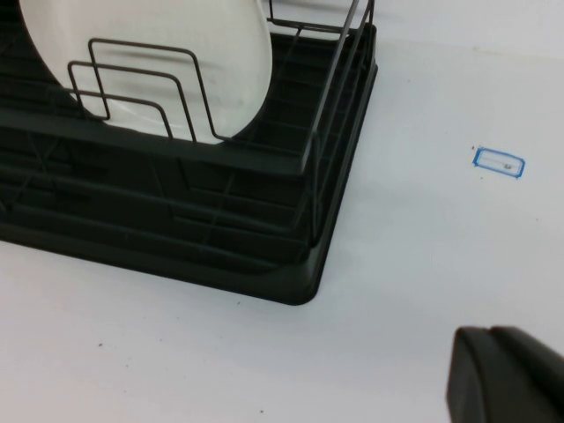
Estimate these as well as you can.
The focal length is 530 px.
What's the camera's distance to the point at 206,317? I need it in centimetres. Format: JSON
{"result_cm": 34.3}
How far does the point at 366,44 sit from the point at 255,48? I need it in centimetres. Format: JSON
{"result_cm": 15.5}
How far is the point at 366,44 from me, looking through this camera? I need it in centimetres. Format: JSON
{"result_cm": 46.8}
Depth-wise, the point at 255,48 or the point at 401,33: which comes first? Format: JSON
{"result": "point at 255,48"}
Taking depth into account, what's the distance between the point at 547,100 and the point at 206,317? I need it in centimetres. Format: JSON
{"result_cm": 35.1}
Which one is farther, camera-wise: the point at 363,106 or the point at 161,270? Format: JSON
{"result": "point at 363,106"}
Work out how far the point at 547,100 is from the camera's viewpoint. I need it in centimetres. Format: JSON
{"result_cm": 46.8}
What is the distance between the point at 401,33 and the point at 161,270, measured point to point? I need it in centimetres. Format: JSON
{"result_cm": 33.9}
